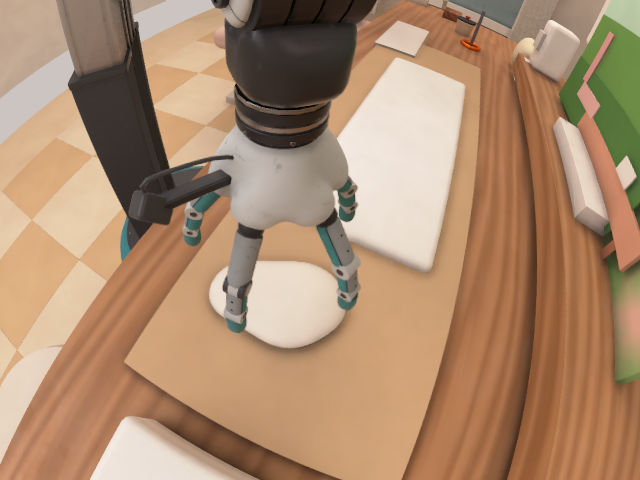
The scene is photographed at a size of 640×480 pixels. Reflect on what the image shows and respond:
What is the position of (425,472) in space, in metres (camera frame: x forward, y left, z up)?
(0.337, -0.139, -0.307)

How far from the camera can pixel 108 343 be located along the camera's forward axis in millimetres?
376

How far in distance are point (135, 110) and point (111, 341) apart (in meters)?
0.439

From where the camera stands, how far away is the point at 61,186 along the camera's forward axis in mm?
1387

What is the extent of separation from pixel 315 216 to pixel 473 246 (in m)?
0.446

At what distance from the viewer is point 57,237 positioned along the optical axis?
122.3 cm

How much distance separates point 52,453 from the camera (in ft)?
0.879

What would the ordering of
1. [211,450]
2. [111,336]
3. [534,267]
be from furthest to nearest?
[534,267] > [111,336] > [211,450]

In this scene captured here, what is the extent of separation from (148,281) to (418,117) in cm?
66.8

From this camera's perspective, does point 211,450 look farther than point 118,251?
No

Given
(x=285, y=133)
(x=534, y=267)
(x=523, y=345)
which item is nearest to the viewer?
(x=285, y=133)

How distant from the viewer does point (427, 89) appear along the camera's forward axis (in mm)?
812

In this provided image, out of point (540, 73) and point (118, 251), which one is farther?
point (118, 251)

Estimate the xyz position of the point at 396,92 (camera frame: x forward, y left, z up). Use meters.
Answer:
(0.770, -0.199, 0.384)

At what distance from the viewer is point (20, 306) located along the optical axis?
1.004m

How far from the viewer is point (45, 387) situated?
31.6cm

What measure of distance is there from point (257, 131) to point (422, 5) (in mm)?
2071

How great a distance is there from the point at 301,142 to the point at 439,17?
1898mm

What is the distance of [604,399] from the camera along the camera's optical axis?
29.8 cm

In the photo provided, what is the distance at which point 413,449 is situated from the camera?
355mm

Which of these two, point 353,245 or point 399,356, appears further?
point 353,245

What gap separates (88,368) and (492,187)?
833 mm

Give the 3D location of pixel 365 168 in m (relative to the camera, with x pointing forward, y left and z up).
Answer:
(0.586, -0.084, 0.132)
